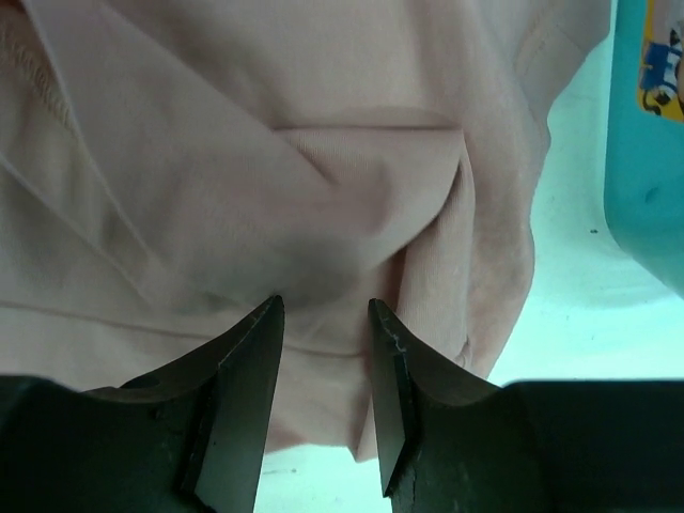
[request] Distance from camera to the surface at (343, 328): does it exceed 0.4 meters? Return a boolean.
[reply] False
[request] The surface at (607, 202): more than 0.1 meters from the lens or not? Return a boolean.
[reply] True
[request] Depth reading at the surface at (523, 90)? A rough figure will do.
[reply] About 0.15 meters.
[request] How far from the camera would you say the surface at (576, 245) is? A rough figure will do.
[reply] About 0.21 meters.
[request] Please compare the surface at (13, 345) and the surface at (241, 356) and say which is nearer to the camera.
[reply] The surface at (241, 356).
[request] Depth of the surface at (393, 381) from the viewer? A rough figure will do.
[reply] About 0.08 meters.
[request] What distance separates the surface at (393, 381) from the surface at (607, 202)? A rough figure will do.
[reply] About 0.17 meters.
